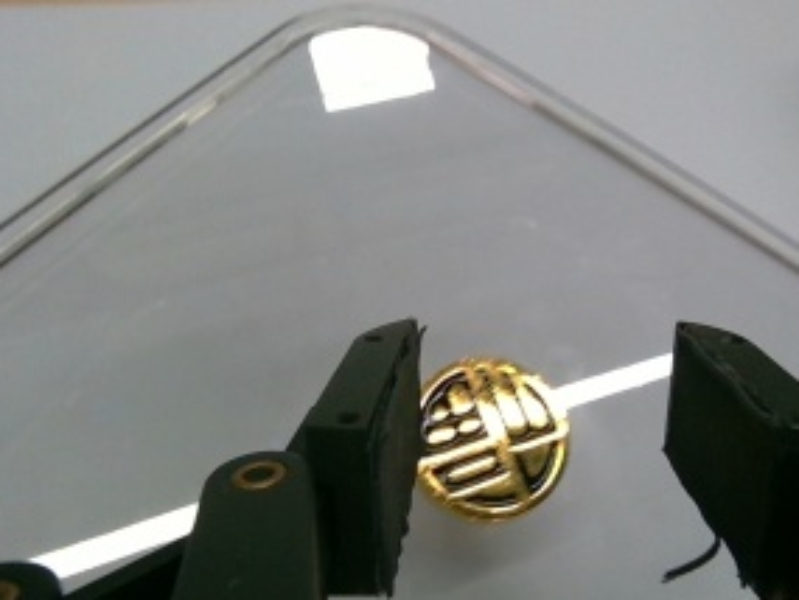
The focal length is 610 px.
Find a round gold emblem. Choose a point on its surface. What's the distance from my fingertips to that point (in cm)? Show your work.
Where the fingertips would meet: pixel (545, 377), depth: about 11.4 cm
Round gold emblem: pixel (494, 419), depth: about 12.0 cm
Ahead = object depth - fingertip depth = 12.0 - 11.4 = 0.6 cm
Right of the fingertips: about -0.9 cm
Down from the fingertips: about 0.9 cm
Straight-line distance = sqrt(ahead^2 + right^2 + down^2) = sqrt(0.6^2 + (-0.9)^2 + 0.9^2) = 1.4 cm
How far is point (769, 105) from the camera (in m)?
0.241
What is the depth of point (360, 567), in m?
0.075
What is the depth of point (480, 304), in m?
0.175
